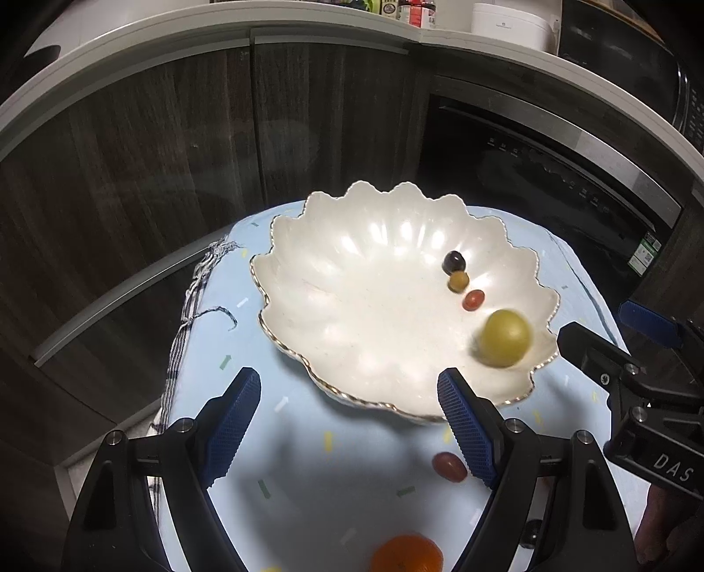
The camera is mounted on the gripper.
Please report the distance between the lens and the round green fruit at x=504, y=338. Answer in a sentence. The round green fruit at x=504, y=338 has a depth from the camera of 7 in.
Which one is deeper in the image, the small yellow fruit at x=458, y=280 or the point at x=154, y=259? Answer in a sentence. Of the two, the point at x=154, y=259 and the small yellow fruit at x=458, y=280, the farther is the point at x=154, y=259.
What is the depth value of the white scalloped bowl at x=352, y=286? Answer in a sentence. The picture puts the white scalloped bowl at x=352, y=286 at a depth of 11 in.
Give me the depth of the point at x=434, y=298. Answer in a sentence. The distance between the camera and the point at x=434, y=298 comes out to 11 in.
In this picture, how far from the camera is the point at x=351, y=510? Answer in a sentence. From the look of it, the point at x=351, y=510 is 6 in from the camera.
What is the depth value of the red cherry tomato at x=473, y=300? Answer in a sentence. Along the camera's viewing axis, the red cherry tomato at x=473, y=300 is 10 in out.
